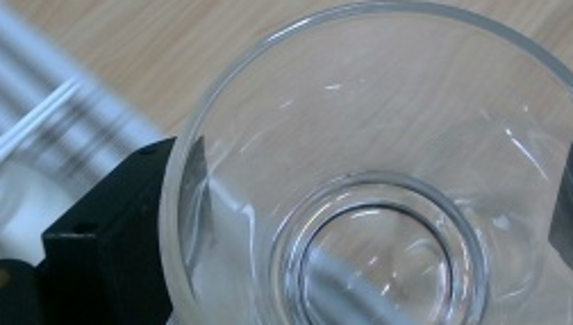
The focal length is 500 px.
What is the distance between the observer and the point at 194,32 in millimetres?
326

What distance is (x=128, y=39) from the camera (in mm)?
333

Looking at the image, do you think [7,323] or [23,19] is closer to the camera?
[7,323]

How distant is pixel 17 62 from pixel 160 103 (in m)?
0.108

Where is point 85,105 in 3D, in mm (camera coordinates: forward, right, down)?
(318, -123, -35)

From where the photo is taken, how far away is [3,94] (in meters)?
0.332

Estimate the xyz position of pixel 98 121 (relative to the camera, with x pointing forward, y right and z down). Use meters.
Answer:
(0.311, -0.112, -0.025)

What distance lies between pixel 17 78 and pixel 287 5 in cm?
18.1

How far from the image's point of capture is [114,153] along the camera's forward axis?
0.988ft

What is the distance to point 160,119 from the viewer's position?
30.5 centimetres

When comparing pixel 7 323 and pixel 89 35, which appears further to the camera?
pixel 89 35

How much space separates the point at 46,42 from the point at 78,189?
115 millimetres

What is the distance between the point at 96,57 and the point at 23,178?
0.322 feet

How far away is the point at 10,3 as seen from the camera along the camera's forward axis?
0.363 metres

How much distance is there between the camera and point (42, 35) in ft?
1.140

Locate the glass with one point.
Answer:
(403, 219)

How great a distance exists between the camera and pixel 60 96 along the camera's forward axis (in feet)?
1.062
